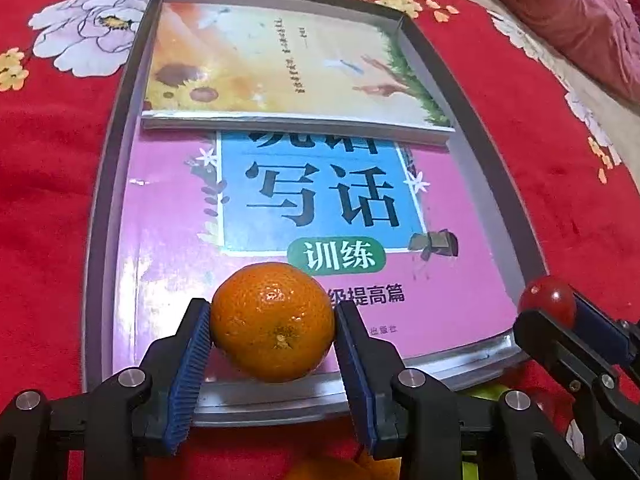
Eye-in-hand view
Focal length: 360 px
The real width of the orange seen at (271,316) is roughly 0.041 m.
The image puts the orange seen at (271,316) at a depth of 0.106 m.
